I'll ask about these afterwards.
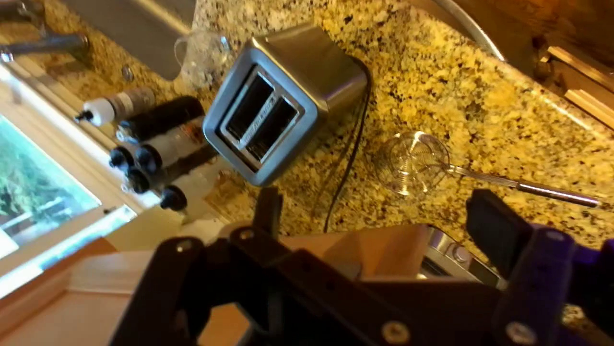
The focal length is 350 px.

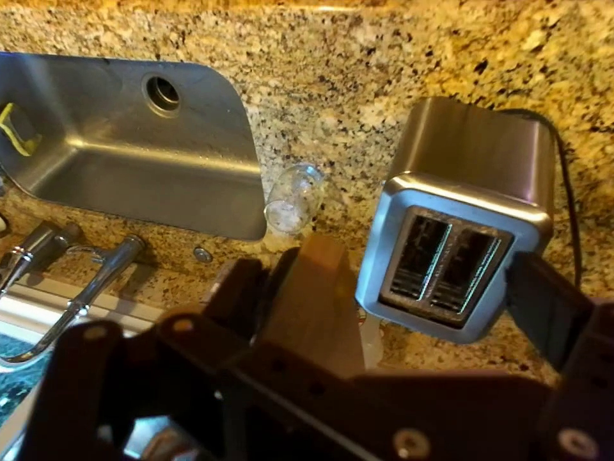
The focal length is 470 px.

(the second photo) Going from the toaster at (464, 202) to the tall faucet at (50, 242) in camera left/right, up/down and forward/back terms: 81.7cm to the left, 5.9cm down and 70.3cm forward.
